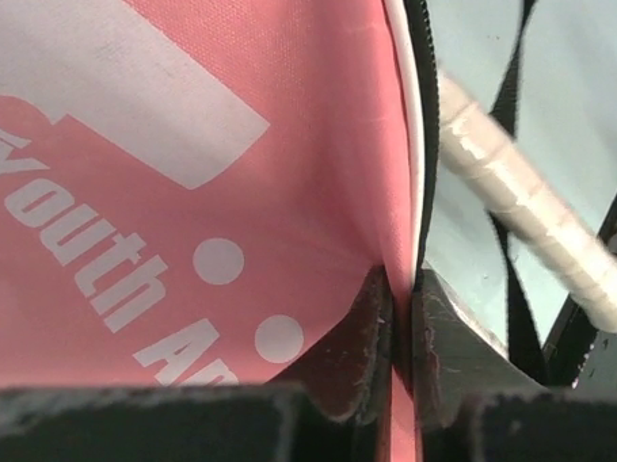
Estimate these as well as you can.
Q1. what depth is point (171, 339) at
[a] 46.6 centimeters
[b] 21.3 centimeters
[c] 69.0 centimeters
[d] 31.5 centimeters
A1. [b] 21.3 centimeters

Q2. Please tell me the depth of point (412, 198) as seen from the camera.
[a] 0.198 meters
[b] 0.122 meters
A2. [b] 0.122 meters

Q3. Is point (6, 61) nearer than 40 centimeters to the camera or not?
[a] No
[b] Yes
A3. [b] Yes

